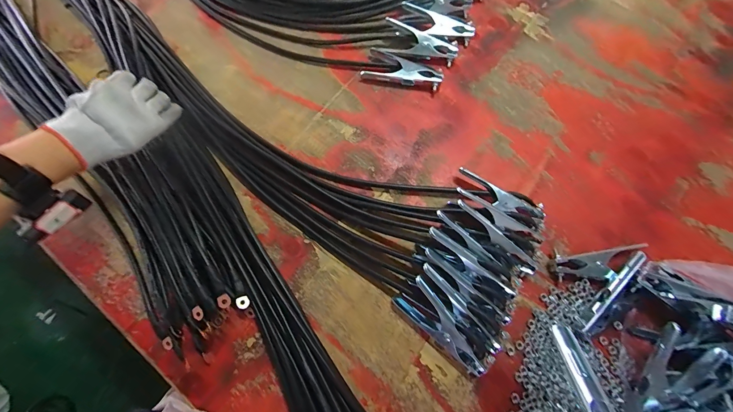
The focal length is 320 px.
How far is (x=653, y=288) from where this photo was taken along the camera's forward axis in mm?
406

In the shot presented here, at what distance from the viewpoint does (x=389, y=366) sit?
42.0 centimetres

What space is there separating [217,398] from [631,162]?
0.686 meters

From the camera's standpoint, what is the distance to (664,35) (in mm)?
598

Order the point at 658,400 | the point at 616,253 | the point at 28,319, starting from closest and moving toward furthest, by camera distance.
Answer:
the point at 658,400
the point at 616,253
the point at 28,319

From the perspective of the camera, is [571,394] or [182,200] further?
[182,200]

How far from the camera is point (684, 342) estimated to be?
0.366 metres

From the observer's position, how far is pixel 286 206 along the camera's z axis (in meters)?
0.497

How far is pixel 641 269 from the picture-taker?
412mm

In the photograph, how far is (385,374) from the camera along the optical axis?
41.7 centimetres

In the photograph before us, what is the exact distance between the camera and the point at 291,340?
16.23 inches

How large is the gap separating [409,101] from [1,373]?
5.396ft

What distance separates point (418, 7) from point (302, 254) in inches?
19.36

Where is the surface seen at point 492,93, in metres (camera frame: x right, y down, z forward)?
(0.218, -0.196, 0.557)

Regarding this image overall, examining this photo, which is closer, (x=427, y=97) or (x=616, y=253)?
(x=616, y=253)

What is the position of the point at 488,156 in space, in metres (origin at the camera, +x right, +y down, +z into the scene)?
(0.196, -0.080, 0.517)

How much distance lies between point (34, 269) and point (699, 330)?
5.962 feet

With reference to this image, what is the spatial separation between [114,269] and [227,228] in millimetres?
171

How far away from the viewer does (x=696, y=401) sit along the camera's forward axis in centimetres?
34.3

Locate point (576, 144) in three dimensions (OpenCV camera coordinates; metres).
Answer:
(0.343, -0.101, 0.526)

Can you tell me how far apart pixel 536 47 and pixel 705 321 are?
489 mm

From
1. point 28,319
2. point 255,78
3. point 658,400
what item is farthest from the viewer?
point 28,319

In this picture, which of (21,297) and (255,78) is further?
(21,297)
